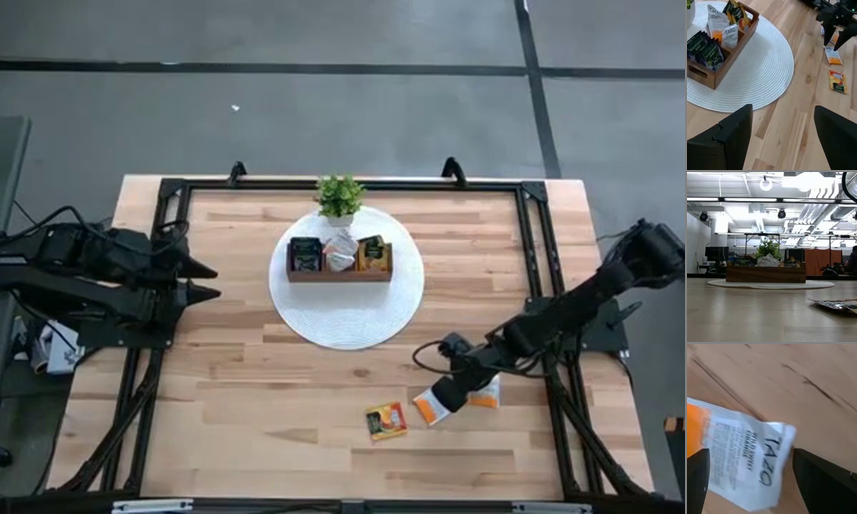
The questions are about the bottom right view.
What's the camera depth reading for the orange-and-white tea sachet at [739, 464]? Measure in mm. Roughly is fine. 133 millimetres
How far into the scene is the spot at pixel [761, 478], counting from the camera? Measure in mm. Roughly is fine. 131 millimetres
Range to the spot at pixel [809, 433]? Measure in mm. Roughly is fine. 114 millimetres
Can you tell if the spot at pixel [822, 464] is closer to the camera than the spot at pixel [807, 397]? Yes
